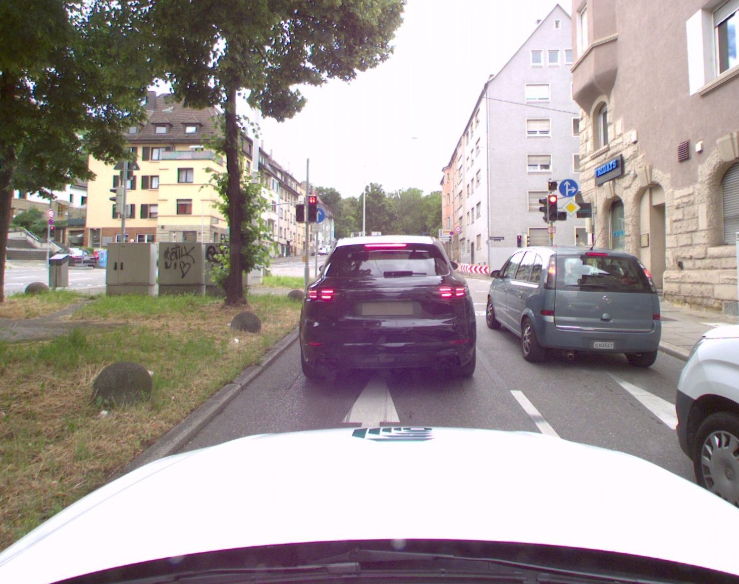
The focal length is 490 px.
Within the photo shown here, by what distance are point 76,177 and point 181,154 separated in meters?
41.1

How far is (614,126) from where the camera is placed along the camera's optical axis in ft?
47.6

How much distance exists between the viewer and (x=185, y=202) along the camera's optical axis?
4736 centimetres

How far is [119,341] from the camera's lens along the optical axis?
251 inches

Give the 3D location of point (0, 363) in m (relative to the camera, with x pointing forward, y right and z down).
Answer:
(5.12, -3.68, 0.68)

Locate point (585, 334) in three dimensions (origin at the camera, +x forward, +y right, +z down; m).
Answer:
(6.16, 2.73, 0.52)

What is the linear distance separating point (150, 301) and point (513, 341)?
7.68 metres

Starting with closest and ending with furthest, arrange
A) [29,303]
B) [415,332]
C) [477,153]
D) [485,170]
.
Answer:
1. [415,332]
2. [29,303]
3. [485,170]
4. [477,153]

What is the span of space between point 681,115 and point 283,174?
233ft

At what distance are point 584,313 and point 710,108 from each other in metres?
7.34

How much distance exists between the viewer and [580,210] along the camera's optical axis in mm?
16296

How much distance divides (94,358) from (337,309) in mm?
2816

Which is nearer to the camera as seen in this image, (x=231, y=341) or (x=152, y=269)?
(x=231, y=341)

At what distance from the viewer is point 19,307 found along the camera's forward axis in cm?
1001

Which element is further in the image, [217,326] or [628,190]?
[628,190]

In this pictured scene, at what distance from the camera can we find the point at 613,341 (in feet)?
20.1

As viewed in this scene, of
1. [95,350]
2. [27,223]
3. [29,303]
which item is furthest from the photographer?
[27,223]

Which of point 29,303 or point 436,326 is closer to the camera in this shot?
point 436,326

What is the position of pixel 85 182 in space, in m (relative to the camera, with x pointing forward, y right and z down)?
(9.70, -5.59, -2.16)

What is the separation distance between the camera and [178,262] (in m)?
12.8

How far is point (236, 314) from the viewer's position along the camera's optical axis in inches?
381

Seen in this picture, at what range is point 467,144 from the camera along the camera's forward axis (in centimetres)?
4786

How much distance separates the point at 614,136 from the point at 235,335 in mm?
13002
